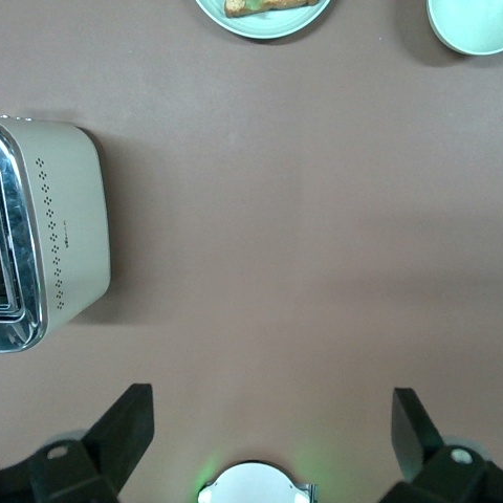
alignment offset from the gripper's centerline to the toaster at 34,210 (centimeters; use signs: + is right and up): (-26, 9)
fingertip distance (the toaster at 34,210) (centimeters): 37
